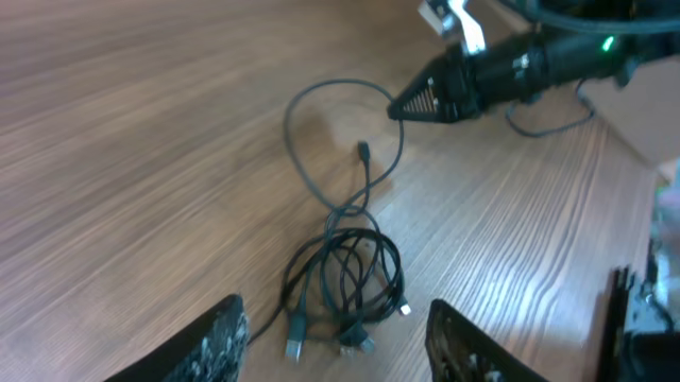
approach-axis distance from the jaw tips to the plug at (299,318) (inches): 5.6
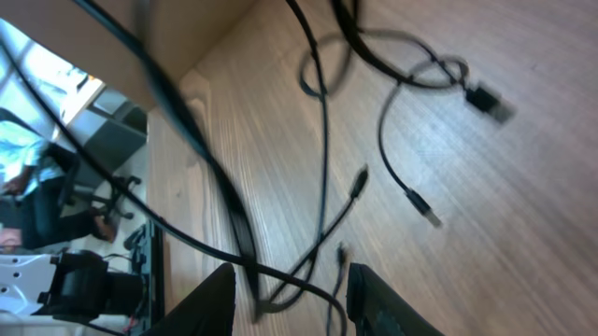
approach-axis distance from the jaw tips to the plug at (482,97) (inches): 9.8
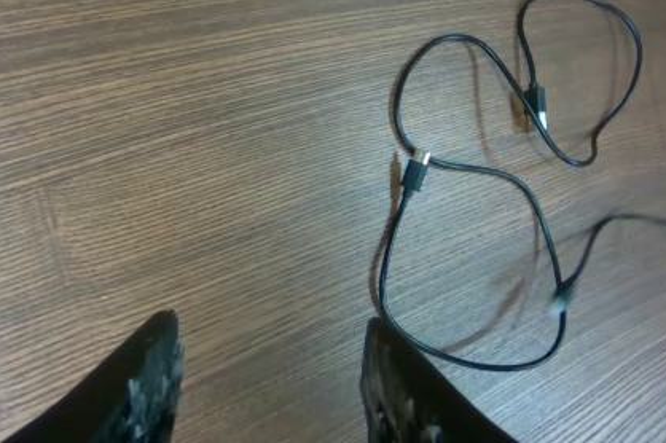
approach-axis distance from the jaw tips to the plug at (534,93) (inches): 9.8
